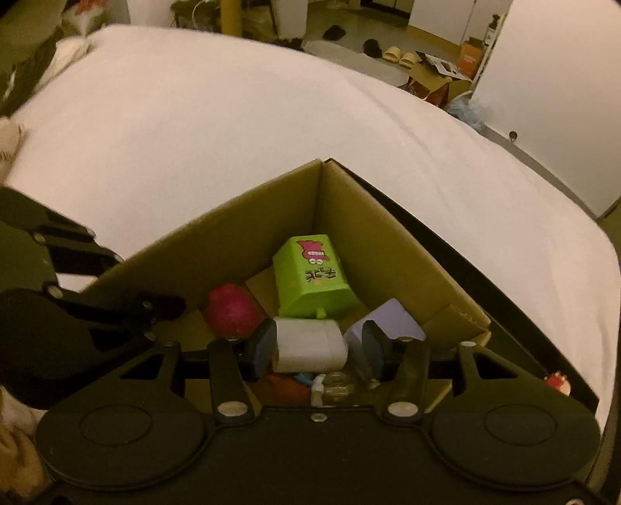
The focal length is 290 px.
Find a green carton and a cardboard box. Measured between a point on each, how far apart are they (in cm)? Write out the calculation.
Green carton: at (310, 276), depth ≈ 19.7 cm
Cardboard box: at (271, 218), depth ≈ 19.9 cm
Difference across the image ≈ 4.9 cm
Depth difference = 19.9 - 19.7 = 0.2 cm
Straight-line distance = √(difference across the image² + depth difference²) = √(4.9² + 0.2²) = 4.9 cm
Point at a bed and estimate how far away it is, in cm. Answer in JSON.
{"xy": [194, 136], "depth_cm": 35.7}
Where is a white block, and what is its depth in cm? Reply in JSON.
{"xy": [310, 346], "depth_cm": 19.0}
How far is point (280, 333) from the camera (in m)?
0.191
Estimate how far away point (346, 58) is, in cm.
141.2
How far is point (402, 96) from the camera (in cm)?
44.4
